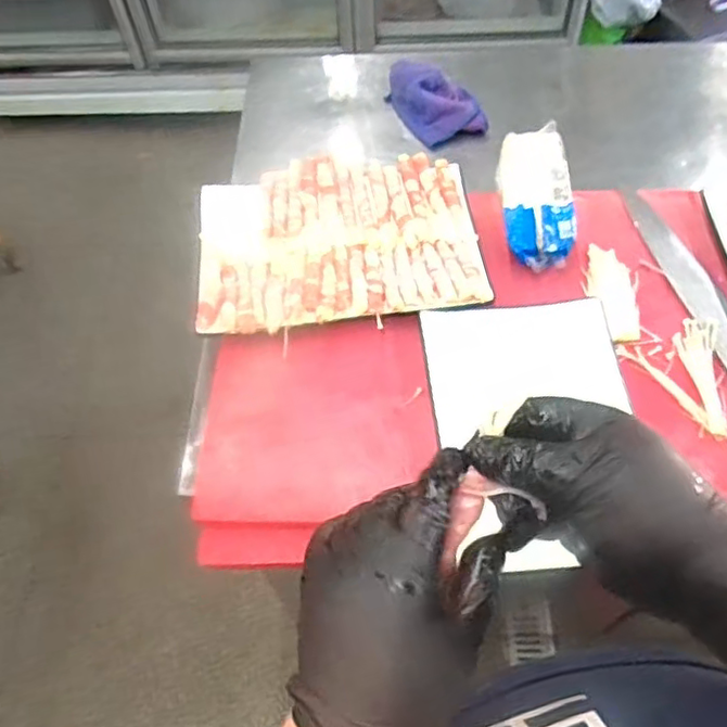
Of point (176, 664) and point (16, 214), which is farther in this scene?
point (16, 214)

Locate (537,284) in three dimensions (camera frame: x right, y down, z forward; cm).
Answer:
(18.1, -8.2, 68.6)

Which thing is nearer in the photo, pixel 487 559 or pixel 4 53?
pixel 487 559

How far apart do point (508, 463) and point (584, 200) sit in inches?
20.31

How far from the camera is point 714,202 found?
704mm

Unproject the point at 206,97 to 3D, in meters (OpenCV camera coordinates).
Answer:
(-0.500, -0.850, 2.103)

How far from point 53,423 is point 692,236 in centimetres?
141.0

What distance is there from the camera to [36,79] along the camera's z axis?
2.056 m

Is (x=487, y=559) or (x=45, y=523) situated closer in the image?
(x=487, y=559)

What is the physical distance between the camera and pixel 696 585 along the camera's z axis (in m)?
0.278

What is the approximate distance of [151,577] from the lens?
1.342 m

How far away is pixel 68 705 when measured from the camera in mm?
1234

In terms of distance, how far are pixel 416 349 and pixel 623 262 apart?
25.0 centimetres

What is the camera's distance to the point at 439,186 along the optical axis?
72.8 centimetres

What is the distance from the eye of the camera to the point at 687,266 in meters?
0.684

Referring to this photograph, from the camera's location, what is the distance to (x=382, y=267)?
0.677 meters

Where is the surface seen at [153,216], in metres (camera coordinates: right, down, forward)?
(-0.583, -0.408, 1.832)

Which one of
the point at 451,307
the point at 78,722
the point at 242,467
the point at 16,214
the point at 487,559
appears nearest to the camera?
the point at 487,559

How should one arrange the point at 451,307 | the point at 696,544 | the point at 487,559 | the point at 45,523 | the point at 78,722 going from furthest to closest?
the point at 45,523, the point at 78,722, the point at 451,307, the point at 487,559, the point at 696,544

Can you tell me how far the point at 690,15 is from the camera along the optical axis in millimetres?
2121

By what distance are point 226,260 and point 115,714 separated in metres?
0.981

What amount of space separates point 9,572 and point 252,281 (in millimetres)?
1068

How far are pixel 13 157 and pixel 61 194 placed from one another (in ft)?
0.994
